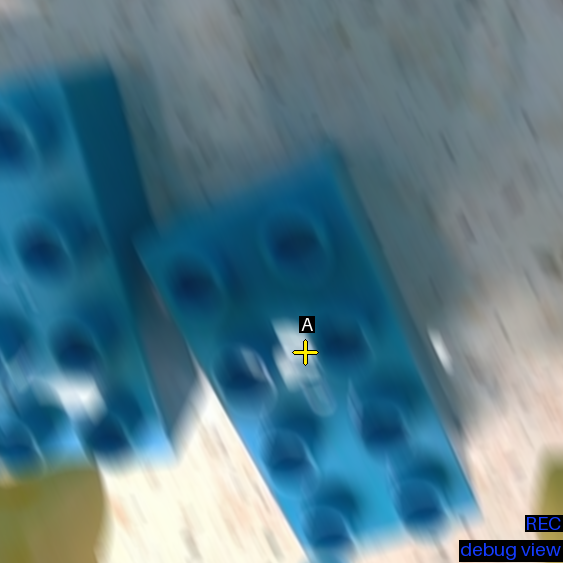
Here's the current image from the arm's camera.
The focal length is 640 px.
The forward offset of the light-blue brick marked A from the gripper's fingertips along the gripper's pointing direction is 0.013 meters.
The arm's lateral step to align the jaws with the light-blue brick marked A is 0.002 meters left.
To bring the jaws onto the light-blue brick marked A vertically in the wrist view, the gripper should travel 0.015 meters up.
